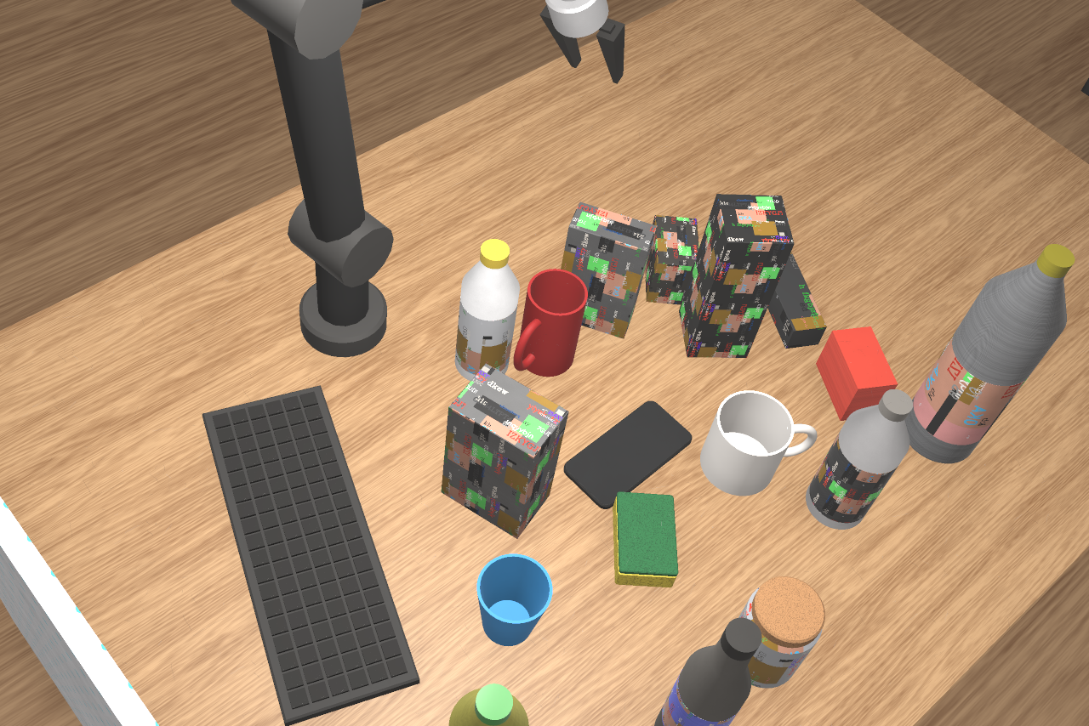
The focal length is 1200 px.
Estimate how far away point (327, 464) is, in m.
1.265
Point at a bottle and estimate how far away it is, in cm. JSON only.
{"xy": [487, 312], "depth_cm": 126.3}
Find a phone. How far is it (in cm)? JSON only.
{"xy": [627, 454], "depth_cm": 132.2}
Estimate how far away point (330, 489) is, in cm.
124.4
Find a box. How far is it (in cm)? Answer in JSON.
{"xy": [671, 258], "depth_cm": 141.4}
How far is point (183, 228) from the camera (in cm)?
225.1
